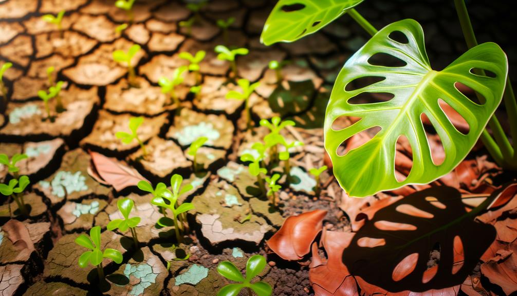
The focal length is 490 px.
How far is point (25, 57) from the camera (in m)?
0.83
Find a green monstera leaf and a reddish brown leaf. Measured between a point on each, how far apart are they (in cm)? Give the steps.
Green monstera leaf: pixel (409, 109), depth ≈ 51.6 cm
Reddish brown leaf: pixel (297, 234), depth ≈ 59.3 cm
Gap across the image ≈ 18.3 cm
Depth gap = 59.3 − 51.6 = 7.7 cm
Distance = √(gap across the image² + depth gap²) = √(18.3² + 7.7²) = 19.9 cm
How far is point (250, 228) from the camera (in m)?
0.61
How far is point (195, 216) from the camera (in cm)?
61.9
